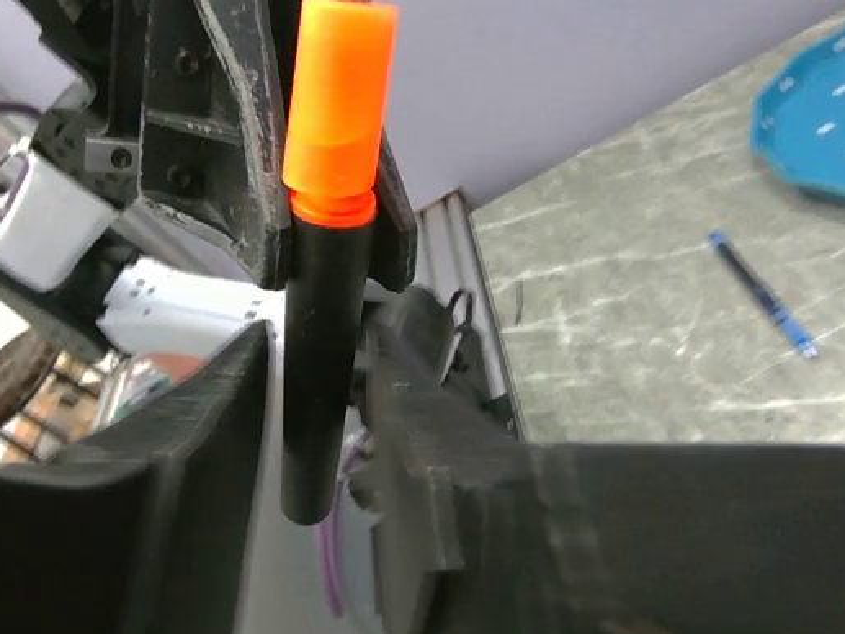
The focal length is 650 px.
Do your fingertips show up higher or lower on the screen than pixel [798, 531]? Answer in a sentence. In the image, the fingertips appear higher than pixel [798, 531].
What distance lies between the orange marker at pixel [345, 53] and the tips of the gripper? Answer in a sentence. The orange marker at pixel [345, 53] is located 2.9 inches from the end effector's fingertips.
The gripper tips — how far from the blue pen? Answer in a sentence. The separation between the fingertips and the blue pen measures 15.0 inches.
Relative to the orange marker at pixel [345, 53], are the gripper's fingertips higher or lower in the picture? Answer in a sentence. In the picture, the gripper's fingertips appear lower than the orange marker at pixel [345, 53].
